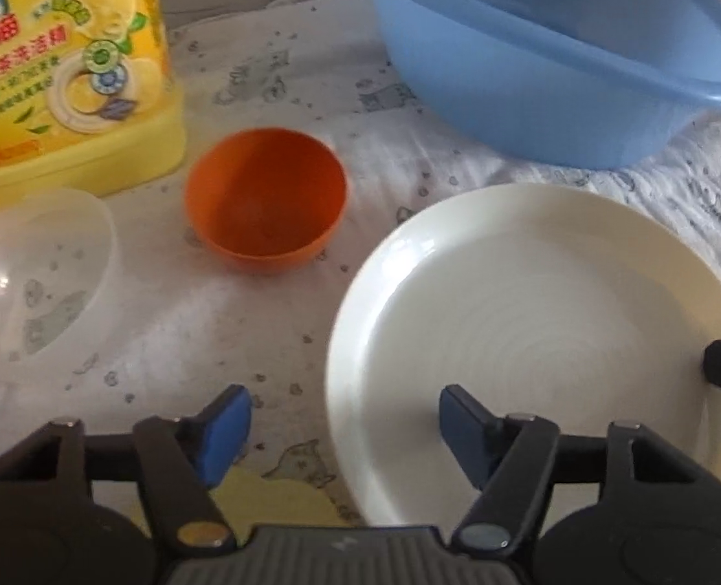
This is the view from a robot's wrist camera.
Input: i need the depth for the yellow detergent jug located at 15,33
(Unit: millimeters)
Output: 148
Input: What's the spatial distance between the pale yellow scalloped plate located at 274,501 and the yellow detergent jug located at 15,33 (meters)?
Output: 0.222
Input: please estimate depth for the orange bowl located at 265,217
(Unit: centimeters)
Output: 21.3
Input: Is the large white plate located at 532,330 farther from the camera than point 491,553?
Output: Yes.
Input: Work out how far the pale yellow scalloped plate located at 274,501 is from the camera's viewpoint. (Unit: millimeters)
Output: 150
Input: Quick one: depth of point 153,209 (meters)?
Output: 0.226
